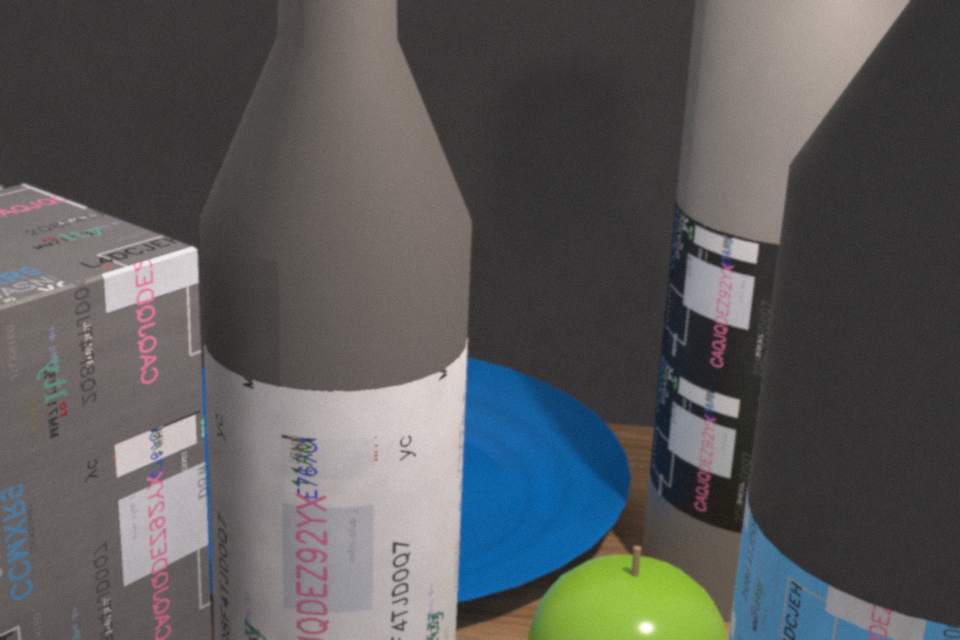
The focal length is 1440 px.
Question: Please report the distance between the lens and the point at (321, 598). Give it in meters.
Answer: 0.409 metres

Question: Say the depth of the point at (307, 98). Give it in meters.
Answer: 0.372 metres

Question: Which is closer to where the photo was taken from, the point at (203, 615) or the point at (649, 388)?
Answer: the point at (203, 615)

